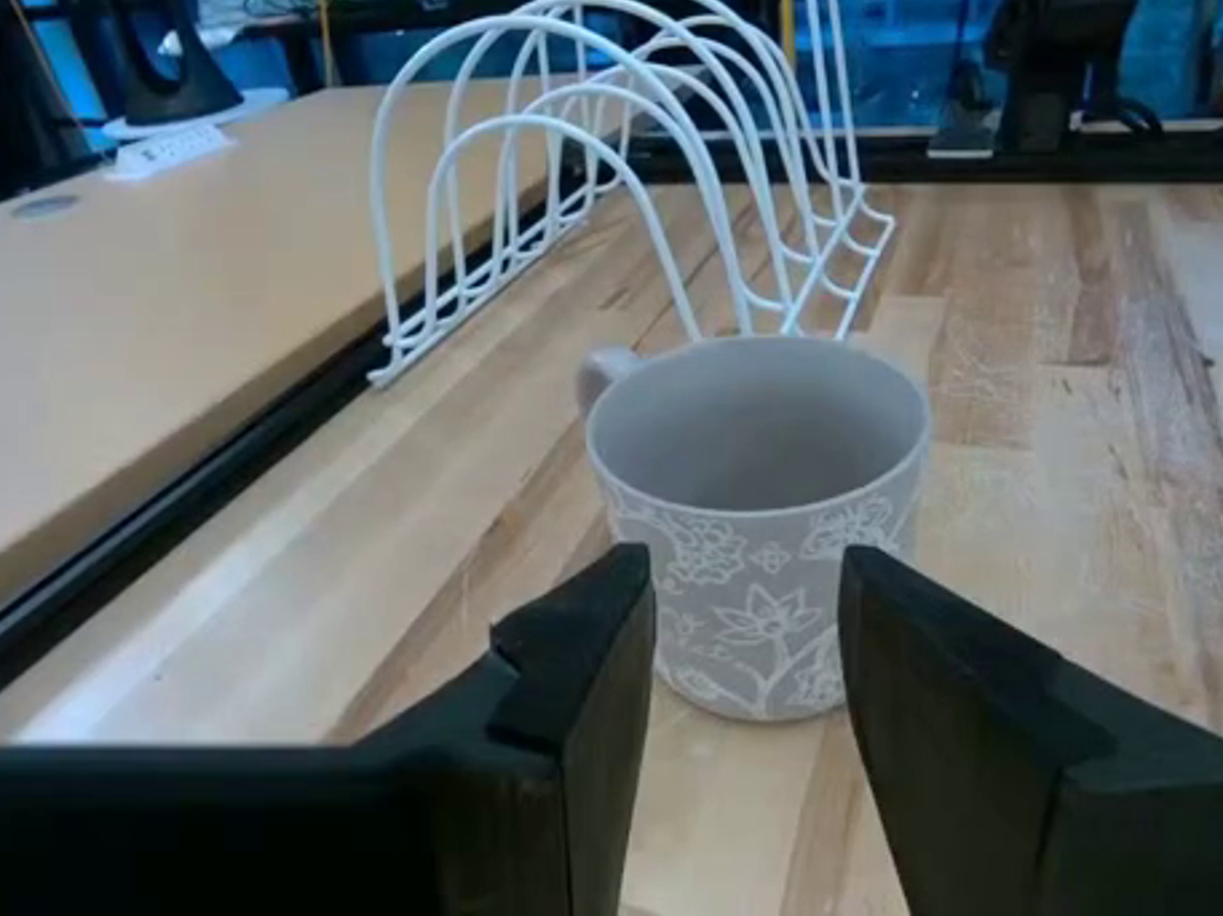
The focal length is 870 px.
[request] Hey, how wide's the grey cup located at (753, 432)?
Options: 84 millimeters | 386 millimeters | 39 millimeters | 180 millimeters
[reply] 84 millimeters
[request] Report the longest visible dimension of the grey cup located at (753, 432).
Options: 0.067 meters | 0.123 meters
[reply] 0.123 meters
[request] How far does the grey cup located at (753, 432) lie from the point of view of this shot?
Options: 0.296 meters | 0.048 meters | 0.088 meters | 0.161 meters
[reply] 0.296 meters
